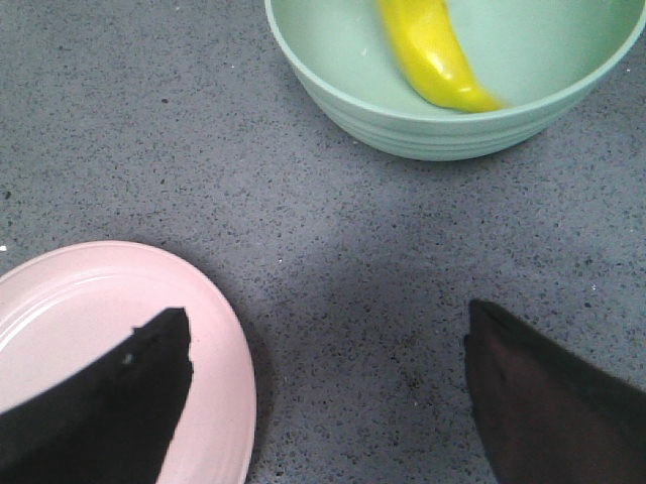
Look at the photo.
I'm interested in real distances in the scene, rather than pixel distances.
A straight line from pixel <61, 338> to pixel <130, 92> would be 7.2 inches long.
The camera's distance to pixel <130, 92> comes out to 14.7 inches.
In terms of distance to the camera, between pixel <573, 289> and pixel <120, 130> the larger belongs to pixel <120, 130>.
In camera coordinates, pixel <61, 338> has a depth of 11.5 inches.
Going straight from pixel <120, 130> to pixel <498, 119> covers 10.4 inches.
